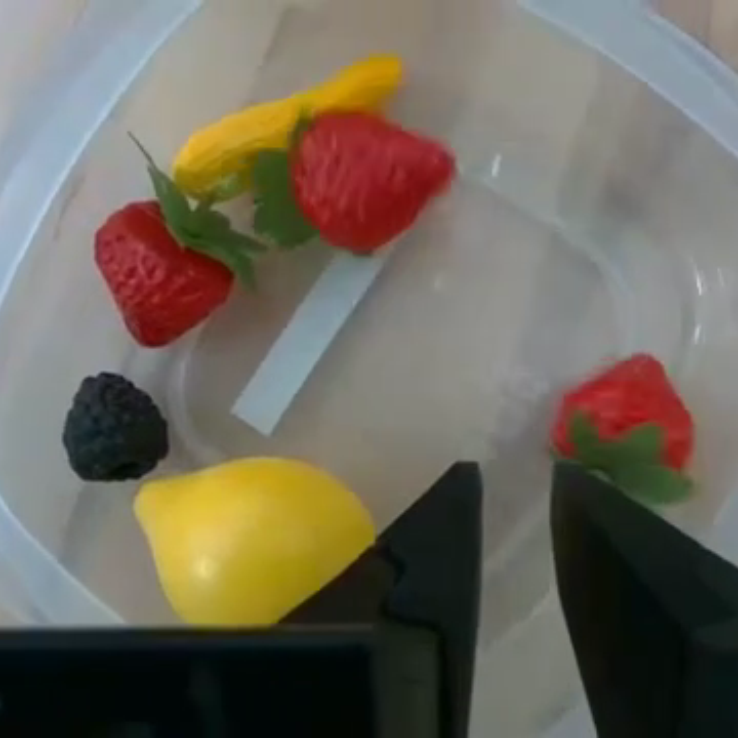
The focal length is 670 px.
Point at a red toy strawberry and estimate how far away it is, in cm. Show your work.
Location: (622, 431)
Opposite edges: (590, 377), (662, 501)
Size in pixels = sqrt((662 - 590)**2 + (501 - 377)**2) = 143 px
Actual size ~ 3.6 cm
Depth = focal length * actual size / size in pixels = 670 * 3.6 / 143 = 16.9 cm
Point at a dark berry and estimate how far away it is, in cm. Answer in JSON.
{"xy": [115, 429], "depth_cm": 15.6}
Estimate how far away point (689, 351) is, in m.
0.17
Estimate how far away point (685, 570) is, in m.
0.07
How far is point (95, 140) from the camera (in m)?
0.18
